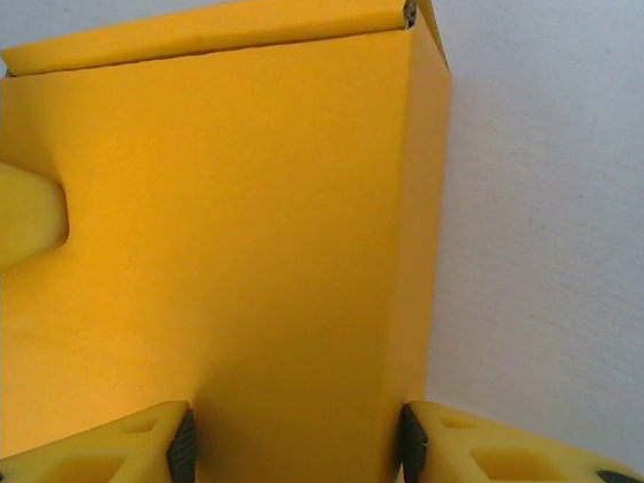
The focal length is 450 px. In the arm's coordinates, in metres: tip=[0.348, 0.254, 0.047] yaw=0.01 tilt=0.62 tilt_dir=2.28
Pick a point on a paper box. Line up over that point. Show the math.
Paper box: pixel (223, 208)
Going straight down, the gripper lands at: (300, 425)
Error right in the picture ≈ -0.008 m
Error up in the picture ≈ 0.044 m
Picture right, in the arm's axes = (cos(yaw), sin(yaw)) = (cos(0.01), sin(0.01)) = (1.000, 0.010)
Picture up, in the arm's axes = (-sin(yaw), cos(yaw)) = (-0.010, 1.000)
Move = error right × picture right + error up × picture up = -0.008 × (1.000, 0.010) + 0.044 × (-0.010, 1.000) = (-0.008, 0.044) m
Target = tip + move = (0.348, 0.254) + (-0.008, 0.044) = (0.340, 0.298) m
Distance to move = √((-0.008)² + 0.044²) = 0.045 m
Lined up before moving (within 0.02 m)? 0.045 ≥ 0.02, so no
